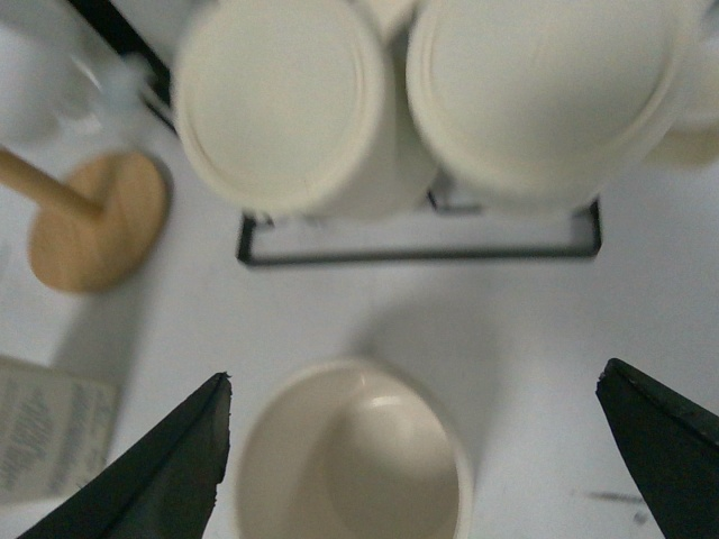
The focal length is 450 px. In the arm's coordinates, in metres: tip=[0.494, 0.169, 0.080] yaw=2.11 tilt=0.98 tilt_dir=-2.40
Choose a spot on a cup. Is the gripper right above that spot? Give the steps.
Cup: at (353, 455)
Where the gripper would land: (438, 417)
Error right in the image ≈ -0.053 m
Error up in the image ≈ -0.010 m
Image right, in the arm's axes = (cos(yaw), sin(yaw)) = (cos(2.11), sin(2.11)) = (-0.513, 0.858)
Image up, in the arm's axes = (-sin(yaw), cos(yaw)) = (-0.858, -0.513)
Move = error right × image right + error up × image up = -0.053 × (-0.513, 0.858) + (-0.010) × (-0.858, -0.513) = (0.036, -0.040) m
Target = tip + move = (0.494, 0.169) + (0.036, -0.040) = (0.530, 0.129) m
Length of the move = √(0.036² + (-0.040)²) = 0.054 m
Lined up (within 0.02 m)? 0.054 ≥ 0.02, so no
